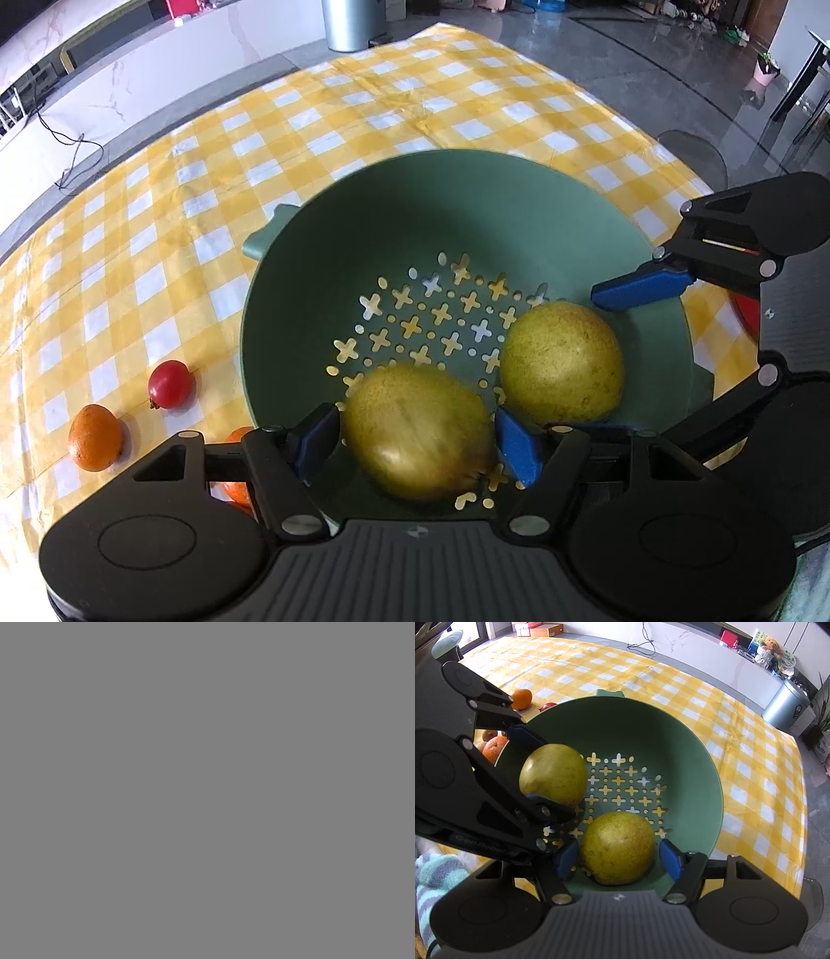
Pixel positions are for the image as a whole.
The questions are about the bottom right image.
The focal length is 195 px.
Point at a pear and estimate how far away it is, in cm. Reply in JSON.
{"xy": [617, 848], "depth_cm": 12.4}
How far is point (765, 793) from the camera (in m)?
0.255
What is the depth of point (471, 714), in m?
0.083
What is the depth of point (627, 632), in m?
1.222
